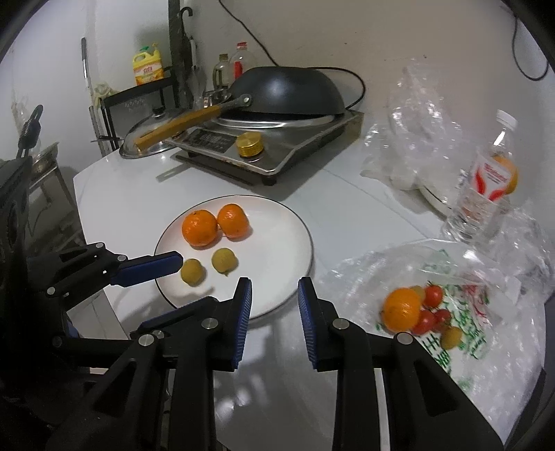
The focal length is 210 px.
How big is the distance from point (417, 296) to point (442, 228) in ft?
0.652

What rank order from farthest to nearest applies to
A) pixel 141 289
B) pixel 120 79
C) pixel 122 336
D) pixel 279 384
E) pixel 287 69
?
pixel 120 79 > pixel 287 69 > pixel 141 289 > pixel 122 336 > pixel 279 384

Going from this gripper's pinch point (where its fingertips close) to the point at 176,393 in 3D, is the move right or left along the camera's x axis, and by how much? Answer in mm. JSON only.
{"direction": "left", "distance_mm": 29}

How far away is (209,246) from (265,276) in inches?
3.22

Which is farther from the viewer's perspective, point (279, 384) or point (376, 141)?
point (376, 141)

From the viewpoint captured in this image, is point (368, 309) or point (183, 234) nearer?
point (368, 309)

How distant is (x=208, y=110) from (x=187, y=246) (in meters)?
0.278

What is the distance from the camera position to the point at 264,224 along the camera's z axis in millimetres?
275

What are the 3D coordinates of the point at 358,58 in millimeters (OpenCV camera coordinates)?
(234, -470, 425)

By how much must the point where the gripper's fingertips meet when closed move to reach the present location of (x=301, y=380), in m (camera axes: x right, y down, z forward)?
(0.023, 0.097, 0.020)

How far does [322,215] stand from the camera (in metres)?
0.307

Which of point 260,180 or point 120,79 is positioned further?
point 120,79

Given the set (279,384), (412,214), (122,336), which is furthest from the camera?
(412,214)

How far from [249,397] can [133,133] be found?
2.376 ft

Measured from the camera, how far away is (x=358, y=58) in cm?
42.4

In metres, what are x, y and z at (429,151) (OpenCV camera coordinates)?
(0.218, -0.106, 0.228)

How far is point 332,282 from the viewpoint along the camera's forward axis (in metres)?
0.217

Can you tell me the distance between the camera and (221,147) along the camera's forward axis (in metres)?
0.328

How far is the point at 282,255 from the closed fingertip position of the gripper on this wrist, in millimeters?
114

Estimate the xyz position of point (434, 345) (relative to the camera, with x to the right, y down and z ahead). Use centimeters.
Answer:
(17.4, 12.9, 15.6)

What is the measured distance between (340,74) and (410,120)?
1.220 ft

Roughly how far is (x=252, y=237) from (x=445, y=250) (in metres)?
0.245

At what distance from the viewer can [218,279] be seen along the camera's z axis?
22.1 centimetres

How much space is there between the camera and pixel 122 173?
0.435 metres

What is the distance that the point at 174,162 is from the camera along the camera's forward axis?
44.7 cm

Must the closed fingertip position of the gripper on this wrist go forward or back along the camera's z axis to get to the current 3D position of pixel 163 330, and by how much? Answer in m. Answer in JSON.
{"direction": "back", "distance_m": 0.035}

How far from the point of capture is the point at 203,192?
1.158 ft
